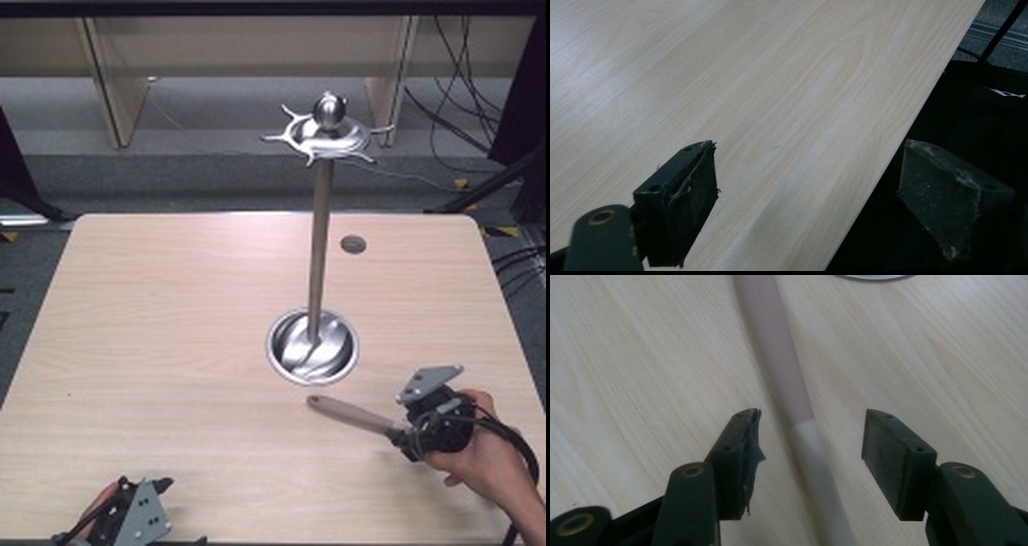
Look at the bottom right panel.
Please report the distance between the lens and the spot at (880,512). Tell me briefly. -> Somewhere near 13.4 centimetres.
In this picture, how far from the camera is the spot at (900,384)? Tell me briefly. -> Close to 15.2 centimetres.
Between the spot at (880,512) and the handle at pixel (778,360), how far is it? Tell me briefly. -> Close to 10.4 centimetres.
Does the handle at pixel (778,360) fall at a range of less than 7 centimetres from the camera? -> no
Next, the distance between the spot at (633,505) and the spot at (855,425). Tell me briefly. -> Roughly 12.7 centimetres.
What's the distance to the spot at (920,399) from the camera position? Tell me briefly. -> Maybe 15.1 centimetres.
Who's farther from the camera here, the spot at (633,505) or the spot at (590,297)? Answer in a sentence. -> My answer is the spot at (590,297).
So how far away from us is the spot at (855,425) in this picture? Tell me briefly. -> Maybe 14.4 centimetres.
